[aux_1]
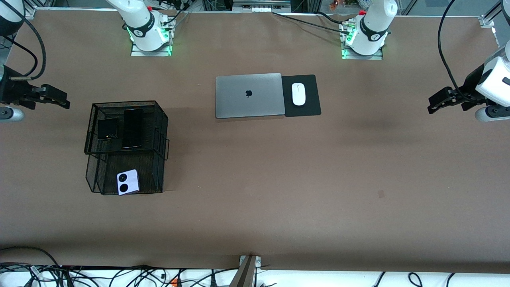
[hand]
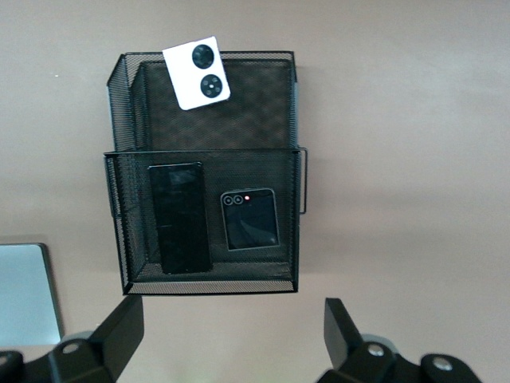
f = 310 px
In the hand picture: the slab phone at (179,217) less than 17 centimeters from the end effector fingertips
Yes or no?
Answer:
No
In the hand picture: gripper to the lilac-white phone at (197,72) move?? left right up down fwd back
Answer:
Approximately 6.9 centimeters to the left, 19.4 centimeters up and 28.4 centimeters forward.
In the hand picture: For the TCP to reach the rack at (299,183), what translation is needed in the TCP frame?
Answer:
About 6.9 centimeters to the right, 4.2 centimeters up and 25.5 centimeters forward.
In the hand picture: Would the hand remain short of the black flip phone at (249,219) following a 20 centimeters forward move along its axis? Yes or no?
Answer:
Yes
